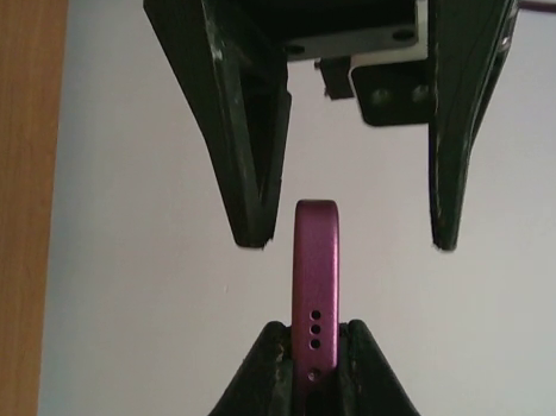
The case at pixel (318,275) appears at a camera distance of 8.4 centimeters.
Compared with the spot at (168,36), the spot at (105,176) is farther from the lens by 46.6 centimeters.
The case at pixel (318,275) lies at a distance from the spot at (105,176) of about 55.6 centimeters.
The additional distance from the camera to the spot at (81,245), beyond the spot at (393,101), is 36.7 centimeters.
The distance from the camera to the spot at (2,186) comes out to 45.1 centimeters.
The distance between the lens and the spot at (438,227) is 11.5 centimeters.
The depth of the spot at (148,68) is 62.9 centimeters.
